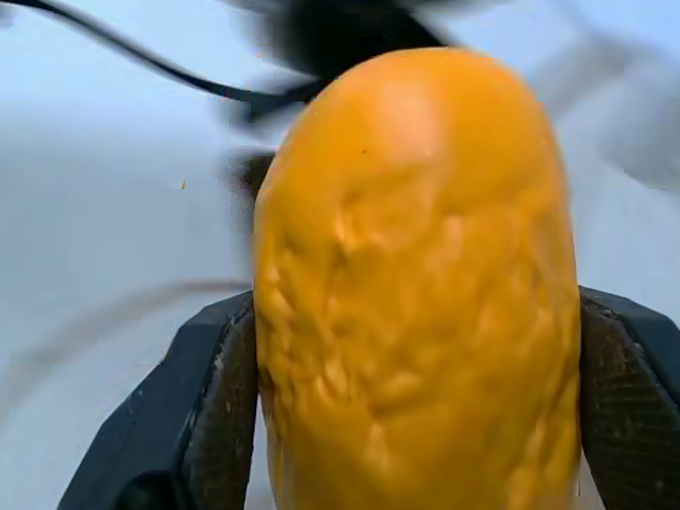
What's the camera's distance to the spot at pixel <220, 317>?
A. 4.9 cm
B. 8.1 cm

B.

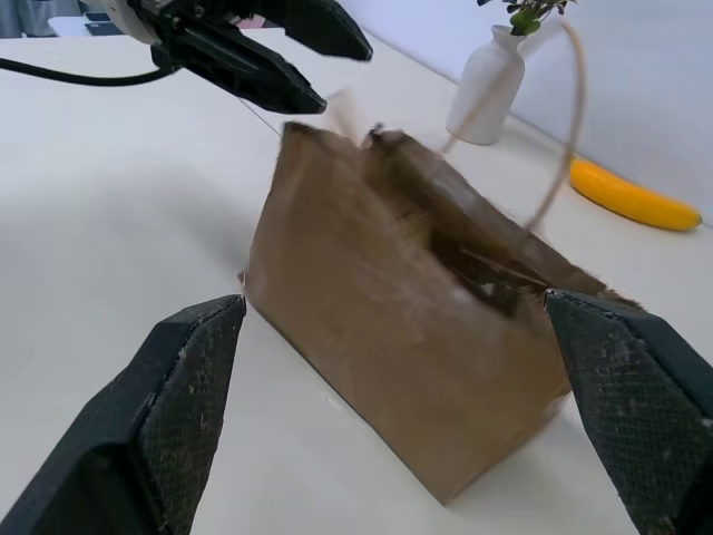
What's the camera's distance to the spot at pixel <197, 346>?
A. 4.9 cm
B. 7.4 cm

B.

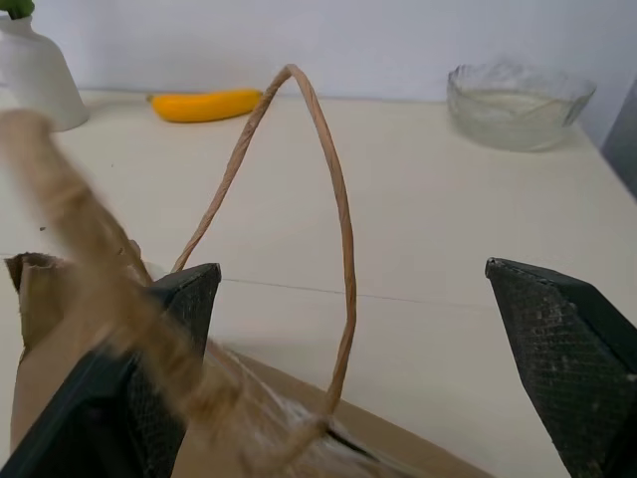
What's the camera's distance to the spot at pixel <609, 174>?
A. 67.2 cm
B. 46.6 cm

B.

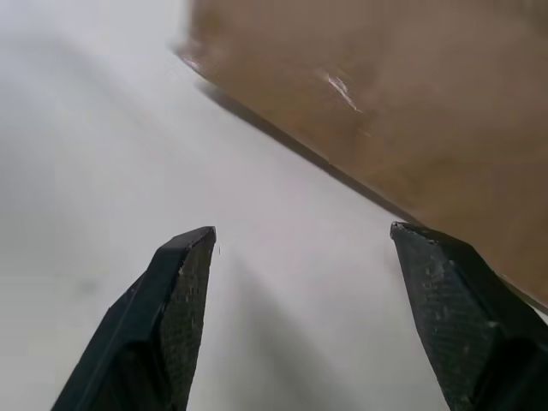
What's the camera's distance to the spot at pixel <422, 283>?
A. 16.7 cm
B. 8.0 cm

B.

